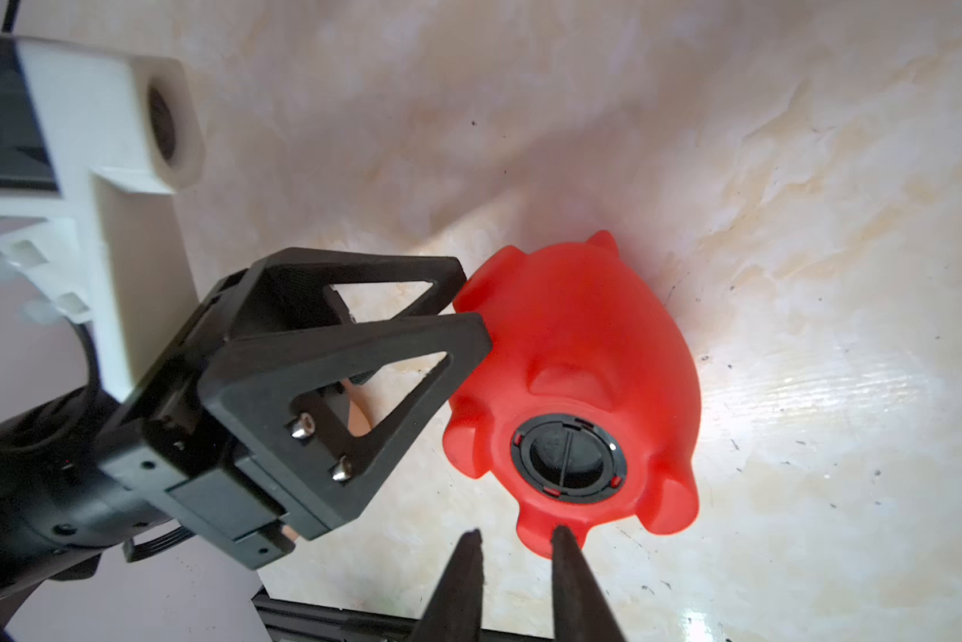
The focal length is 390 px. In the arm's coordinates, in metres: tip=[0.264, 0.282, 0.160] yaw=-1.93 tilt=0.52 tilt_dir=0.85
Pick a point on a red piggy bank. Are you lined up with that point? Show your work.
Red piggy bank: pixel (577, 411)
Where the gripper would land: (587, 442)
Offset right in the picture ≈ -0.002 m
Offset up in the picture ≈ 0.014 m
Picture right, in the arm's axes = (cos(yaw), sin(yaw)) = (cos(-1.93), sin(-1.93)) = (-0.352, -0.936)
Picture up, in the arm's axes = (-sin(yaw), cos(yaw)) = (0.936, -0.352)
Move = offset right × picture right + offset up × picture up = -0.002 × (-0.352, -0.936) + 0.014 × (0.936, -0.352) = (0.014, -0.003) m
Goal = tip + move = (0.264, 0.282) + (0.014, -0.003) = (0.278, 0.279) m
Distance to move = √(0.014² + (-0.003)²) = 0.014 m
Lined up (within 0.02 m)? 0.014 < 0.02, so yes
